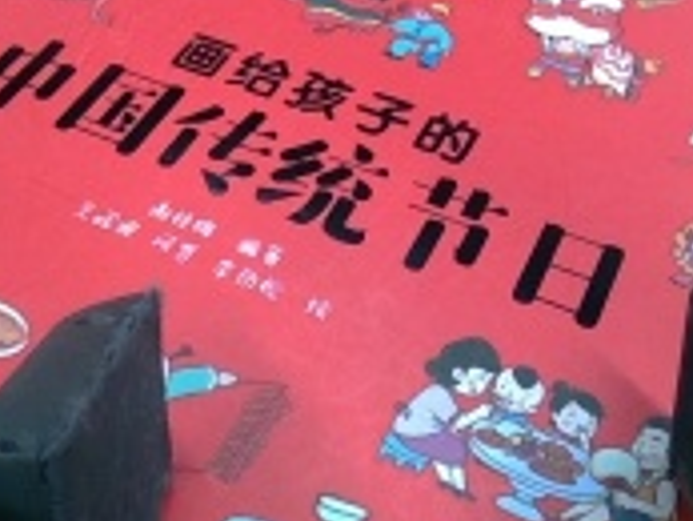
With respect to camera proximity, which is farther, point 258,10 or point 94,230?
point 258,10

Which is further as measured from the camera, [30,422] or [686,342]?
[686,342]

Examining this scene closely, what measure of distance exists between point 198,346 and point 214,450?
15 millimetres

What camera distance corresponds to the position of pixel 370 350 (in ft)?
0.379

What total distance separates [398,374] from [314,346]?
12mm

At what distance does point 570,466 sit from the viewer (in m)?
0.105

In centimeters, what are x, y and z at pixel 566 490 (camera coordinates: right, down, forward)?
(2.6, 2.8, 10.3)

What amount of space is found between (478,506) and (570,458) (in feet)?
0.043

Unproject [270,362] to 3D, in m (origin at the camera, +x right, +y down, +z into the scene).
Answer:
(-0.010, 0.014, 0.115)

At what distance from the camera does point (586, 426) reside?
0.355 feet

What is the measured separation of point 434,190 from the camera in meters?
0.132

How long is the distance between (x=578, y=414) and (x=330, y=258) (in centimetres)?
4.0

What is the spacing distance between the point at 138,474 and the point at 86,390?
0.015 meters

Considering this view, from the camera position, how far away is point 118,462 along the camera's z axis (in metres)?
0.075

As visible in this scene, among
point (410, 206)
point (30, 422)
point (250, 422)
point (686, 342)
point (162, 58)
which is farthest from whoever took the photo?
point (162, 58)

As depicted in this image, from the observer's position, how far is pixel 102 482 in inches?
2.80

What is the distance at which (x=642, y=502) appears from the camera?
0.102 meters

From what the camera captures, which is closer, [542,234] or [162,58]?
[542,234]

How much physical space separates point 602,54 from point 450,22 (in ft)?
0.088

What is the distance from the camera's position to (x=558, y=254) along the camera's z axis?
0.124 meters

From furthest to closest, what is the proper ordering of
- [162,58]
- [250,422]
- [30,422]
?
[162,58]
[250,422]
[30,422]

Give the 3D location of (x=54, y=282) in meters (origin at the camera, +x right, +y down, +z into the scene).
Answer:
(-0.041, 0.003, 0.123)

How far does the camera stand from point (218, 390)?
11.2cm
